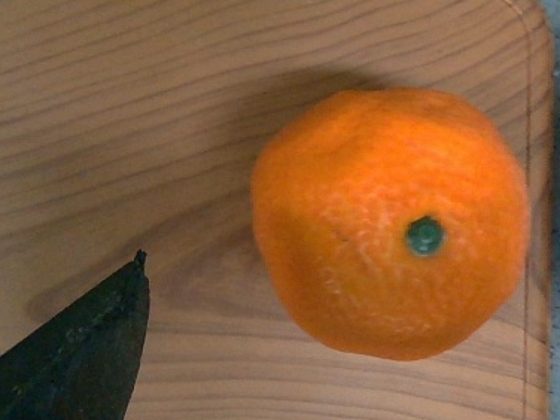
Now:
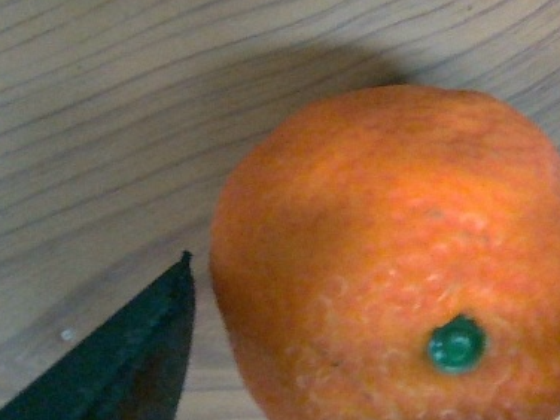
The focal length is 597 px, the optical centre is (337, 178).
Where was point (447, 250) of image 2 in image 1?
[420, 169]
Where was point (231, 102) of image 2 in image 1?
[262, 105]
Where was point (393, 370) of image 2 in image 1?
[383, 245]
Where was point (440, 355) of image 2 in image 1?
[413, 240]
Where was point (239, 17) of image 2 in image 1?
[272, 44]
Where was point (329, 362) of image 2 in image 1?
[341, 238]
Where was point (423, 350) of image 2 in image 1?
[403, 235]
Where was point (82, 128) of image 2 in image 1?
[149, 116]
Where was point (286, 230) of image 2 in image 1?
[315, 157]
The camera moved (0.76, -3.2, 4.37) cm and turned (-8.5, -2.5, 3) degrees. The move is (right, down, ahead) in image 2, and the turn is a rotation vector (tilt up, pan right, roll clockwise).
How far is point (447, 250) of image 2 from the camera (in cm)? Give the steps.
Match in image 1: (420, 169)
Lens distortion: small
Corrected for the turn = (420, 169) rotated by (8.5, 2.5, -3) degrees = (445, 74)
Disparity in y = 74 - 250 = -176 px
Pixels from centre = 74 - 178 = -104 px
Depth = (focal length * move down - pixels from centre * move ahead) / disparity = (597 * (-3.2) - (-104) * 4.37) / (-176) = (-1910.4 - (-454.48)) / (-176) = -1455.92 / (-176) = 8.3 cm
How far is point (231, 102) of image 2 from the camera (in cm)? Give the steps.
Match in image 1: (262, 105)
Lens distortion: small
Corrected for the turn = (262, 105) rotated by (8.5, 2.5, -3) degrees = (280, 17)
Disparity in y = 17 - 102 = -85 px
Pixels from centre = 17 - 178 = -161 px
Depth = (focal length * move down - pixels from centre * move ahead) / disparity = (597 * (-3.2) - (-161) * 4.37) / (-85) = (-1910.4 - (-703.57)) / (-85) = -1206.83 / (-85) = 14.2 cm
